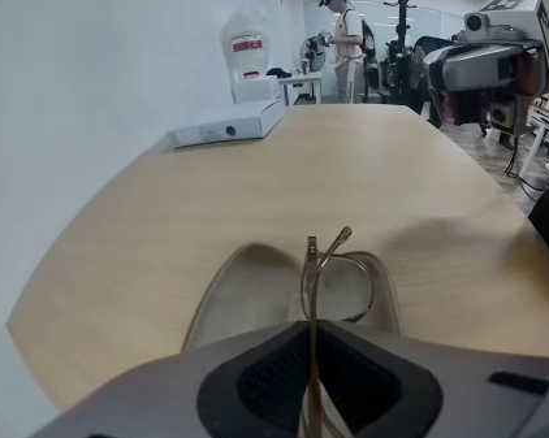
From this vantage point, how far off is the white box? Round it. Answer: 50 centimeters
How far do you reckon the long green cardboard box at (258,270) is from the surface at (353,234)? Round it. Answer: No long green cardboard box in view
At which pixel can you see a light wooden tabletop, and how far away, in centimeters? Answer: (316,173), 34 centimeters
